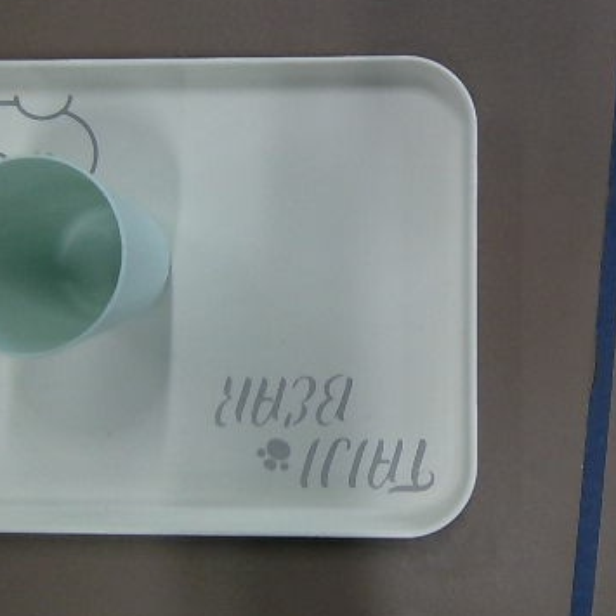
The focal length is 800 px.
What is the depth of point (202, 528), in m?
0.380
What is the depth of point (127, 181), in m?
0.387
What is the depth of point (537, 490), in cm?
38.0
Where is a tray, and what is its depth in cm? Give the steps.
Location: (288, 396)
Opposite edges: (160, 61), (160, 533)
Span in the image = 533 - 61 = 472 px
Real span ~ 22.5 cm
Depth = focal length * real span / span in the image = 800 * 22.5 / 472 = 38.1 cm
